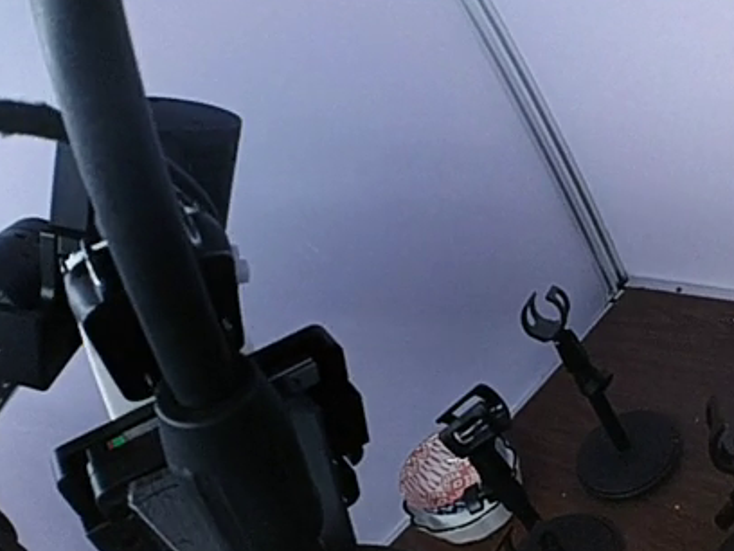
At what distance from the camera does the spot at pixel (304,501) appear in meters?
0.112
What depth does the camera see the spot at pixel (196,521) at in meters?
0.149
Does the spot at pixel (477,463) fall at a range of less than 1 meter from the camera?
yep
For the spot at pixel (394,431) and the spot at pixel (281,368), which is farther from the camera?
spot at pixel (394,431)
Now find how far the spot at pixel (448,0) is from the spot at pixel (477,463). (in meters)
0.568
